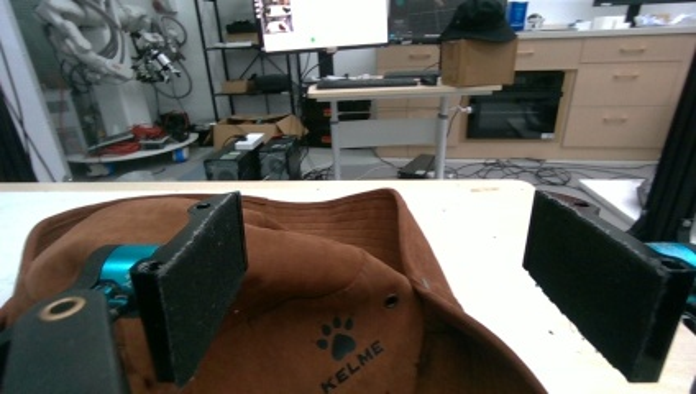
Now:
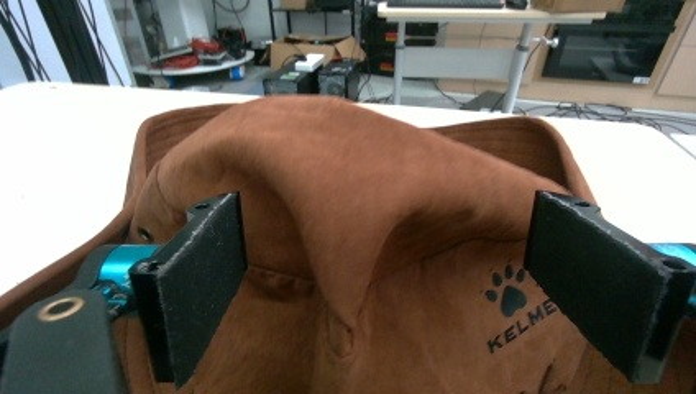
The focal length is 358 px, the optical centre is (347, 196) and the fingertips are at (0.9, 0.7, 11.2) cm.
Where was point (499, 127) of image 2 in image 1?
[373, 197]
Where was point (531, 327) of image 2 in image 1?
[361, 367]
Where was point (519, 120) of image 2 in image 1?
[383, 191]
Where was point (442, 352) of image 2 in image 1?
out of view
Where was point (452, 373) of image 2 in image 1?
out of view
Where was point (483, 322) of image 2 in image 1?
[315, 367]
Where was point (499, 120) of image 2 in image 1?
[371, 192]
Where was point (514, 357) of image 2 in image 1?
out of view
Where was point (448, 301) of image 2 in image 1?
[280, 352]
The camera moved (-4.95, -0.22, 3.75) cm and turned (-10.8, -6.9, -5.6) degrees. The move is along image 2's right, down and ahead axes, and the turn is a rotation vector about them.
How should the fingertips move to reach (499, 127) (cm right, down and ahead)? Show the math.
Same point in image 1: (373, 197)
Lens distortion: small
Corrected for the turn = (373, 197) rotated by (10.8, 6.9, 5.6) degrees = (421, 133)
Shift in x = 421 - 499 = -78 px
Pixels from centre = 421 - 347 = 74 px
Depth = (focal length × move right - pixels from centre × move ahead) / shift = (358 × (-4.95) - 74 × 3.75) / (-78) = (-1772.1 - 277.5) / (-78) = -2049.6 / (-78) = 26.3 cm
Right of the camera = (x - centre x) × depth / focal length = (499 - 347) × 26.3 / 358 = 11.2 cm
Down from the camera = (y - centre y) × depth / focal length = (127 - 196) × 26.3 / 358 = -5.1 cm
Offset = (right, down, depth) - fingertips = (11.2, -5.1, 26.3) - (0.9, 0.7, 11.2) = (10.3, -5.8, 15.1) cm
Between the fingers? no
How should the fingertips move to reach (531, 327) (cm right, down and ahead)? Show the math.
Same point in image 1: (361, 367)
Lens distortion: small
Corrected for the turn = (361, 367) rotated by (10.8, 6.9, 5.6) degrees = (390, 294)
Shift in x = 390 - 531 = -141 px
Pixels from centre = 390 - 347 = 43 px
Depth = (focal length × move right - pixels from centre × move ahead) / shift = (358 × (-4.95) - 43 × 3.75) / (-141) = (-1772.1 - 161.25) / (-141) = -1933.35 / (-141) = 13.7 cm
Right of the camera = (x - centre x) × depth / focal length = (531 - 347) × 13.7 / 358 = 7.0 cm
Down from the camera = (y - centre y) × depth / focal length = (327 - 196) × 13.7 / 358 = 5.0 cm
Offset = (right, down, depth) - fingertips = (7.0, 5.0, 13.7) - (0.9, 0.7, 11.2) = (6.1, 4.3, 2.5) cm
Between the fingers? no
